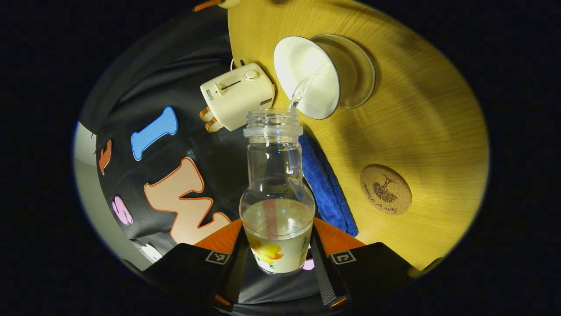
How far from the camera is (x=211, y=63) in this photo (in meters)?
0.409

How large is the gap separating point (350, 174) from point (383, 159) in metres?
0.097

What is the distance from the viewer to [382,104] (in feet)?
0.324

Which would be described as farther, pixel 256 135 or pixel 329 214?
pixel 329 214

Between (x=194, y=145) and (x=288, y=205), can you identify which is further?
(x=194, y=145)

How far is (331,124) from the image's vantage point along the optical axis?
0.206 meters

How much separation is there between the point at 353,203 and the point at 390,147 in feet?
0.644

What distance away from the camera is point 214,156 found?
19.40 inches

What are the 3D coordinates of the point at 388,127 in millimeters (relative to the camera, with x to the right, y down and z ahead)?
(107, -38, 108)

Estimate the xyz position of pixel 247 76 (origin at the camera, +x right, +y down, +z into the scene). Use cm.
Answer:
(-7.9, -22.2, 26.4)

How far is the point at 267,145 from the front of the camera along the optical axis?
0.267 feet

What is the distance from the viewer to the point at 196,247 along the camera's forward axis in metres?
0.066

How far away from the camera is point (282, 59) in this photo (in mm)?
120

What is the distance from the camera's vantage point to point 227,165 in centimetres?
50.6

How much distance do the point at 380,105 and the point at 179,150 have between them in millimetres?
620

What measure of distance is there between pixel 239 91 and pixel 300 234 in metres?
0.330

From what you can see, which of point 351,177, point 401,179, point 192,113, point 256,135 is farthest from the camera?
point 192,113

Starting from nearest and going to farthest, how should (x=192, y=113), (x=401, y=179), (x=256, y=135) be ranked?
1. (x=256, y=135)
2. (x=401, y=179)
3. (x=192, y=113)

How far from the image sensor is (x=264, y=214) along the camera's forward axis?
0.281 ft

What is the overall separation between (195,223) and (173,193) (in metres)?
0.170

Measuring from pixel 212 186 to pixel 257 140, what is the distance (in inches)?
19.71

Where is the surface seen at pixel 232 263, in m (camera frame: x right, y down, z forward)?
(-0.031, 0.072, 0.061)

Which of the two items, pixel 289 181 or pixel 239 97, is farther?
pixel 239 97
